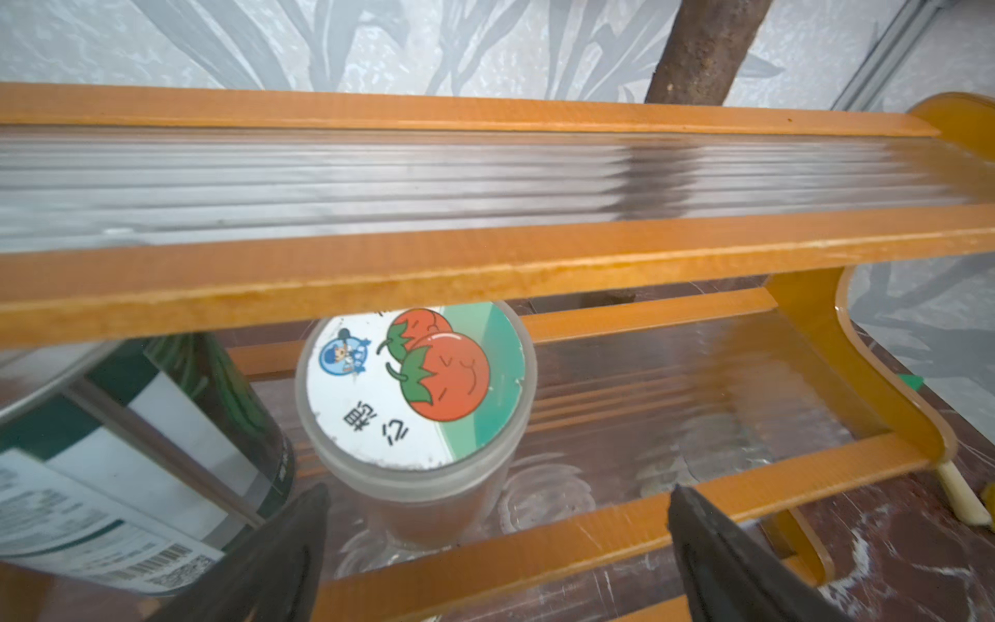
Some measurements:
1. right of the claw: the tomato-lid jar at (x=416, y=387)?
No.
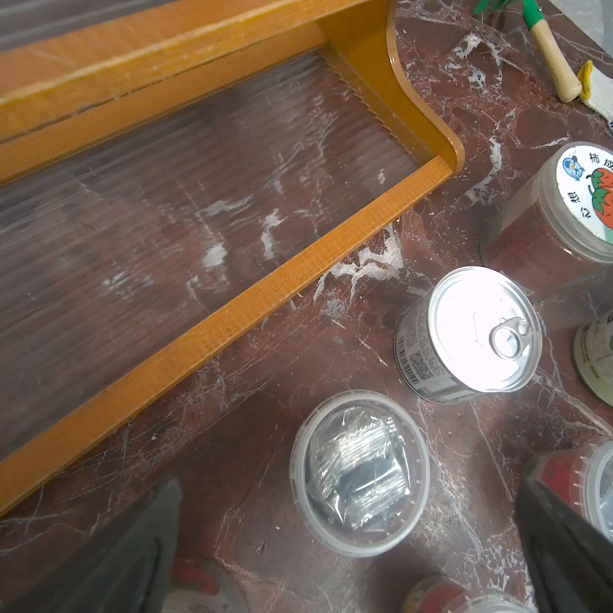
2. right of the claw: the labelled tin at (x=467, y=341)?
Yes.
